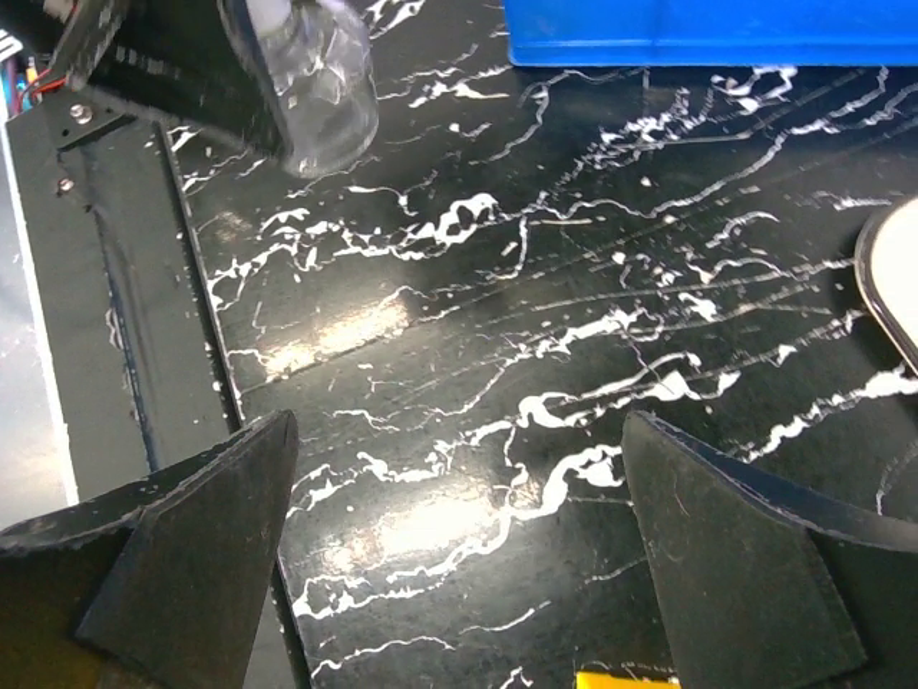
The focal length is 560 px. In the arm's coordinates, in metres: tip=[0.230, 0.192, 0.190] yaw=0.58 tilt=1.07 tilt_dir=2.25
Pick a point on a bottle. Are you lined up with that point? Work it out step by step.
Bottle: at (313, 42)
Spot straight below the gripper: (520, 441)
Gap right in the picture ≈ -0.070 m
Gap up in the picture ≈ 0.164 m
Picture right, in the arm's axes = (cos(yaw), sin(yaw)) = (cos(0.58), sin(0.58)) = (0.836, 0.548)
Picture up, in the arm's axes = (-sin(yaw), cos(yaw)) = (-0.548, 0.836)
Move = gap right × picture right + gap up × picture up = -0.070 × (0.836, 0.548) + 0.164 × (-0.548, 0.836) = (-0.148, 0.099) m
New position = tip + move = (0.230, 0.192) + (-0.148, 0.099) = (0.082, 0.291) m
Length of the move = √((-0.148)² + 0.099²) = 0.178 m
Lined up (within 0.02 m)? 0.178 ≥ 0.02, so no
